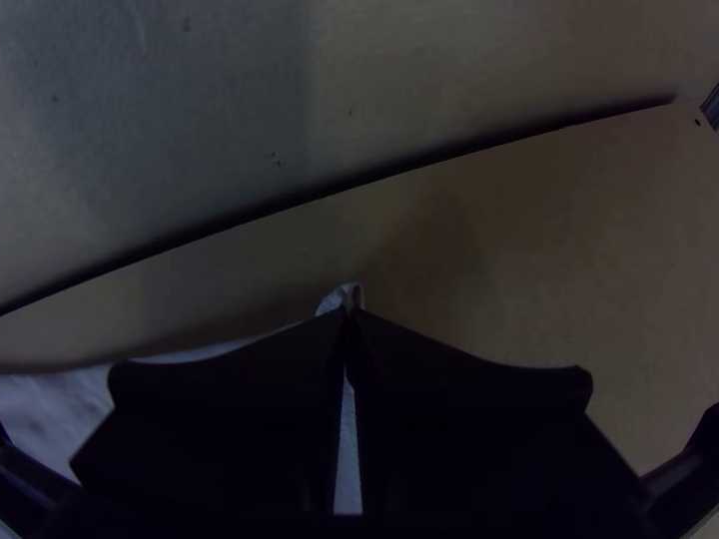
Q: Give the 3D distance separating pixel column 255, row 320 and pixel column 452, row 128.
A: approx. 4.7in
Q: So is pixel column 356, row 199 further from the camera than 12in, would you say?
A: no
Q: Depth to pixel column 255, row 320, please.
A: approx. 5.2in
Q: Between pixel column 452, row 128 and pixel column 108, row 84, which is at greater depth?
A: pixel column 452, row 128
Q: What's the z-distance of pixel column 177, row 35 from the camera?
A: approx. 2.7in
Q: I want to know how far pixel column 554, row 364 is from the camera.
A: approx. 4.6in
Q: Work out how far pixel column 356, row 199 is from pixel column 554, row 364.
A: approx. 4.2in
